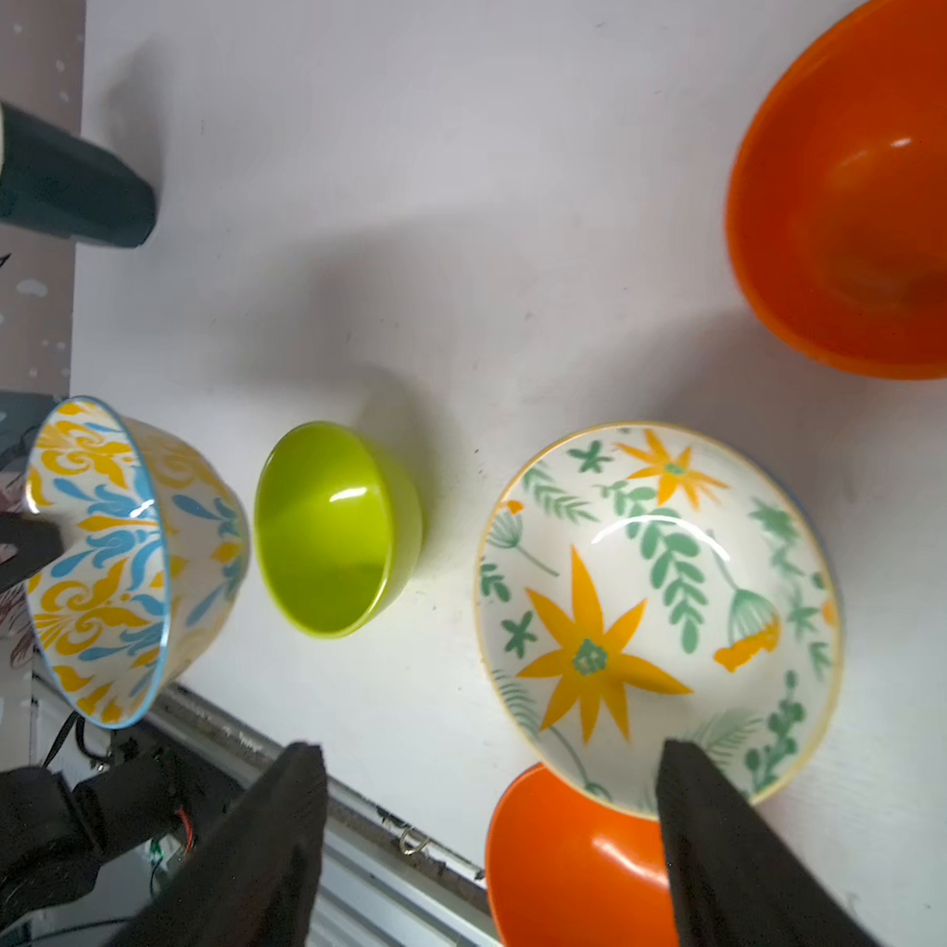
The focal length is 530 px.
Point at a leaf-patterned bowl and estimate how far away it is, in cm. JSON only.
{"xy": [658, 603], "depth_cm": 21.2}
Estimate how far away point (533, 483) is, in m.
0.199
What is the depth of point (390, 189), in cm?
33.9
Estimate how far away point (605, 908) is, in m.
0.237
